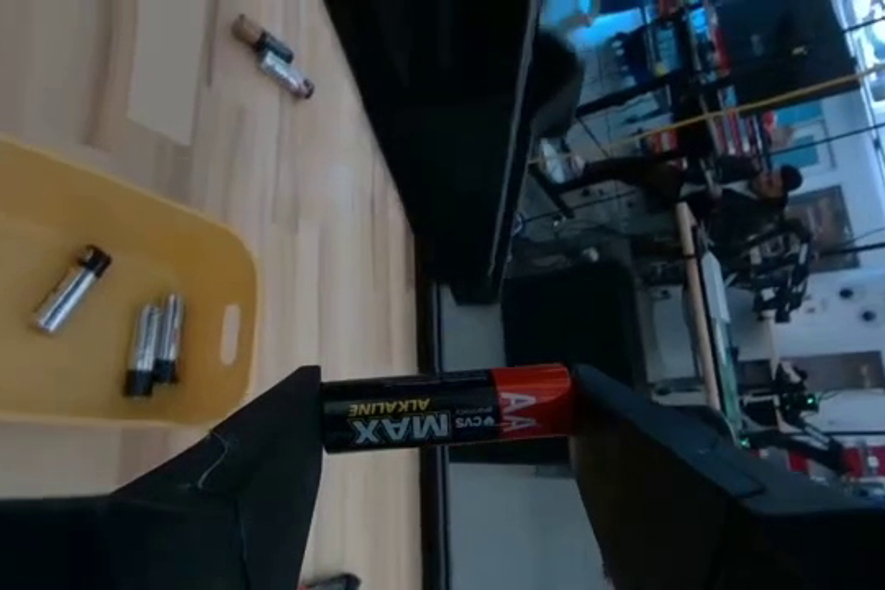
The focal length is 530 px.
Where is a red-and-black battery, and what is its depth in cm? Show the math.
Position in the image: (499, 403)
Edge pixels: (323, 418), (571, 398)
Size in the image = sqrt((571 - 323)**2 + (418 - 398)**2) = 249 px
Real size ~ 4.5 cm
Depth = focal length * real size / size in the image = 530 * 4.5 / 249 = 9.6 cm
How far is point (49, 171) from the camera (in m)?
0.229
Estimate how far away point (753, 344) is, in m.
3.037
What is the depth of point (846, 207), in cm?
338.8
